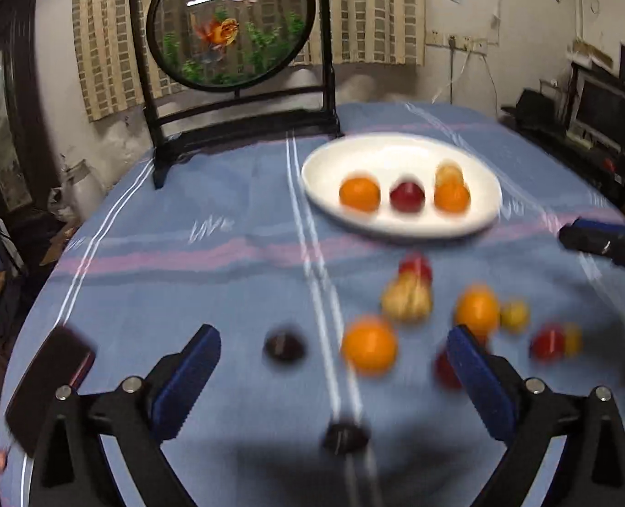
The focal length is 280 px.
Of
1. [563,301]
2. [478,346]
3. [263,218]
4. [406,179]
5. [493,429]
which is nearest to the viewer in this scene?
[493,429]

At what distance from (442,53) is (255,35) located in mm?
995

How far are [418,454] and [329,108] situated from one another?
1.717ft

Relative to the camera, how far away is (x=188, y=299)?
245 millimetres

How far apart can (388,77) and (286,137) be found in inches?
30.76

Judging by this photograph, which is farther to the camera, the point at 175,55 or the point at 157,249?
the point at 175,55

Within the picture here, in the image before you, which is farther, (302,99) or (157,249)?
(302,99)

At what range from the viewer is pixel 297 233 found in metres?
0.302

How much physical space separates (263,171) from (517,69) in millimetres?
1450

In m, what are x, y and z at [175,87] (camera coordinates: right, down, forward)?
(-0.525, -0.613, 0.829)

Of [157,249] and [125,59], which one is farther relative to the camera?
[125,59]

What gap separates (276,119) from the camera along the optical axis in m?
0.481

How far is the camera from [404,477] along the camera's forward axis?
124 mm

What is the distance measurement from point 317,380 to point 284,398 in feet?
0.086

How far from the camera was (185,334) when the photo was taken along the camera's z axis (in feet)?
0.713

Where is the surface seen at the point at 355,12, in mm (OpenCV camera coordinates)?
(141, -907, 758)

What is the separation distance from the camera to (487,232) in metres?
0.272

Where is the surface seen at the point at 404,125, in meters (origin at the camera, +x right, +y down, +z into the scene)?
(0.183, -0.260, 0.507)

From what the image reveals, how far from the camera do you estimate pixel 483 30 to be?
80.4 cm

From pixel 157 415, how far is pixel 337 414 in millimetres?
133

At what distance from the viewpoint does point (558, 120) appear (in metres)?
0.907

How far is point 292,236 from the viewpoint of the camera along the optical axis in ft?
0.981

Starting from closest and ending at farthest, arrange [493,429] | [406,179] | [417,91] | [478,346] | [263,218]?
1. [493,429]
2. [478,346]
3. [406,179]
4. [263,218]
5. [417,91]
